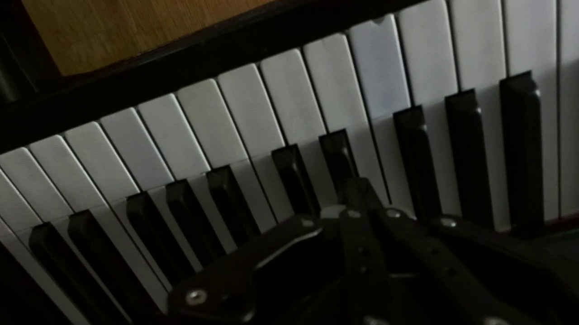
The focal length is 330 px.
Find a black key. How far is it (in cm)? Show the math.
Location: (339, 151)
Edges: (327, 165), (352, 158)
Size in pixels = sqrt((352 - 327)**2 + (165 - 158)**2) = 26 px
True size ~ 1.4 cm
Depth = focal length * true size / size in pixels = 330 * 1.4 / 26 = 17.8 cm
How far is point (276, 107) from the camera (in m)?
0.17
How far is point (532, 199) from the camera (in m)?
0.18
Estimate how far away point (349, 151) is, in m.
0.18
